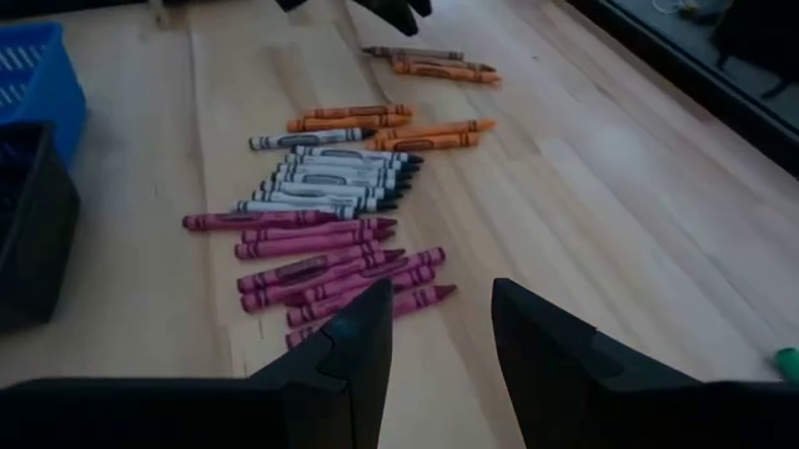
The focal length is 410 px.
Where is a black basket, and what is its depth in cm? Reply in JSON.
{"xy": [40, 201], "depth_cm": 19.8}
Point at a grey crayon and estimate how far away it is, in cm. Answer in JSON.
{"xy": [265, 142], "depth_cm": 28.5}
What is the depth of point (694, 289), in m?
0.23
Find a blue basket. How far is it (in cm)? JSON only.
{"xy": [43, 97], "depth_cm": 24.3}
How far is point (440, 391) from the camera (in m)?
0.19
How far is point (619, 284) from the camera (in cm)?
22.8
